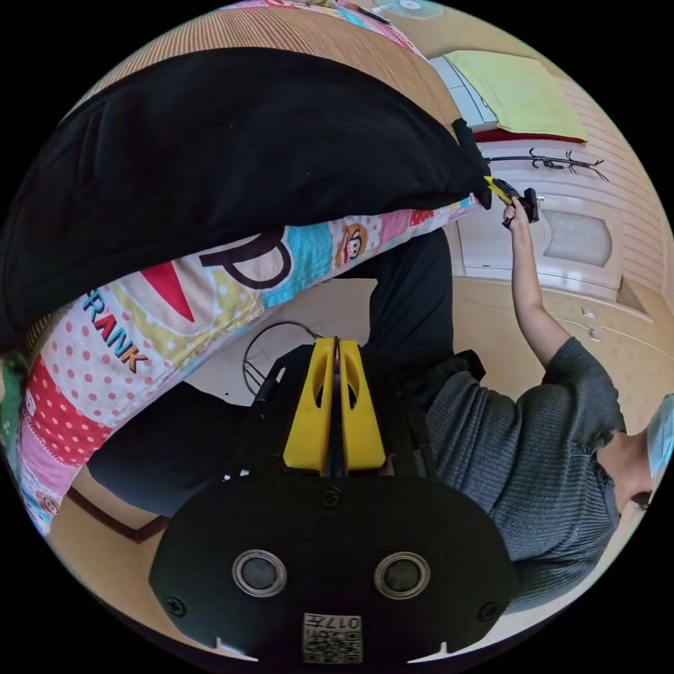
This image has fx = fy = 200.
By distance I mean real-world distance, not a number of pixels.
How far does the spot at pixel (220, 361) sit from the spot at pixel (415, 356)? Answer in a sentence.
Measured in 3D, the distance from the spot at pixel (415, 356) to the spot at pixel (220, 361) is 84.2 centimeters.
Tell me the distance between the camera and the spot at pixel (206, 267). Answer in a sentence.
The camera sees the spot at pixel (206, 267) at a depth of 16.0 centimeters.
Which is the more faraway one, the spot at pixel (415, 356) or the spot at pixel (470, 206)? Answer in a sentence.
In terms of distance to the camera, between the spot at pixel (415, 356) and the spot at pixel (470, 206) the larger belongs to the spot at pixel (470, 206).
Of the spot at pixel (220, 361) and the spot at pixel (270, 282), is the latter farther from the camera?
no
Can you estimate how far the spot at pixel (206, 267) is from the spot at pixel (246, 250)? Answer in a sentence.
The spot at pixel (246, 250) and the spot at pixel (206, 267) are 4.5 centimeters apart.
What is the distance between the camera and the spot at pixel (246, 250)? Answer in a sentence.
The distance between the lens and the spot at pixel (246, 250) is 18.3 centimeters.
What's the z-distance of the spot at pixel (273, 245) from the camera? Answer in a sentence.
The camera's distance to the spot at pixel (273, 245) comes out to 20.0 centimeters.
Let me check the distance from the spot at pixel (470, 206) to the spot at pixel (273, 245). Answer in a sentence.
distance from the spot at pixel (470, 206) to the spot at pixel (273, 245) is roughly 75.6 centimeters
